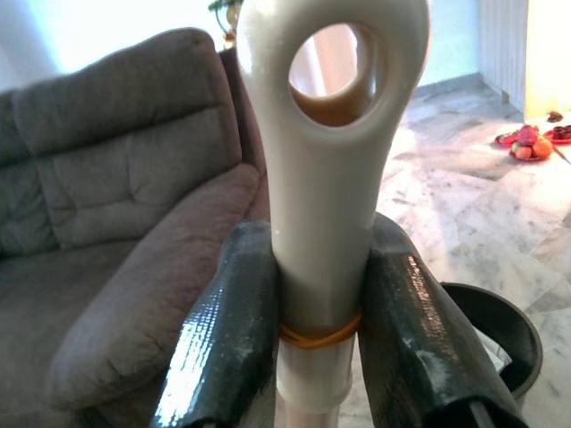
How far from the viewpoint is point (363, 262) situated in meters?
0.073

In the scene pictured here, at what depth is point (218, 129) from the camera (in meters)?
1.000

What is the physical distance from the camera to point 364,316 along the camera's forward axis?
0.076 m

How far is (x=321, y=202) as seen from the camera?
64mm

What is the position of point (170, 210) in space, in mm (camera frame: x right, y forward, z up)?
(-324, 1034, 9)

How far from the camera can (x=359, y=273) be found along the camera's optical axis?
0.243ft

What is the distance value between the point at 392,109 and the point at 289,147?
0.018 m

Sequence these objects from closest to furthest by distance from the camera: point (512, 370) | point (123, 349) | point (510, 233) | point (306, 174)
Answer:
point (306, 174) < point (123, 349) < point (512, 370) < point (510, 233)

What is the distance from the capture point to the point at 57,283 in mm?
973

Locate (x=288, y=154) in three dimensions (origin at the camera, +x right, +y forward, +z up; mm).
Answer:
(0, 61, 10)

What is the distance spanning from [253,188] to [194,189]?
15.9 centimetres

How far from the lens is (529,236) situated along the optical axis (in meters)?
1.237

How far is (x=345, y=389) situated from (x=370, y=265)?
5.2 cm

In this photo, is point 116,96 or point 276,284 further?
point 116,96

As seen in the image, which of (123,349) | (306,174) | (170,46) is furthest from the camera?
(170,46)

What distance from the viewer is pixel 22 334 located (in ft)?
2.812

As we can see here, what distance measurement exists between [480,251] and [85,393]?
1.196 metres

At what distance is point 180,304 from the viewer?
2.042 feet

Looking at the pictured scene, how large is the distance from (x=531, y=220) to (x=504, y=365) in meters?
0.764

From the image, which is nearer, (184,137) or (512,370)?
(512,370)

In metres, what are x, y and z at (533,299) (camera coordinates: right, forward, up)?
(0.698, 1.025, -0.242)

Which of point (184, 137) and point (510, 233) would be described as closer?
point (184, 137)

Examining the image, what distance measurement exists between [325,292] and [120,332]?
58.6cm
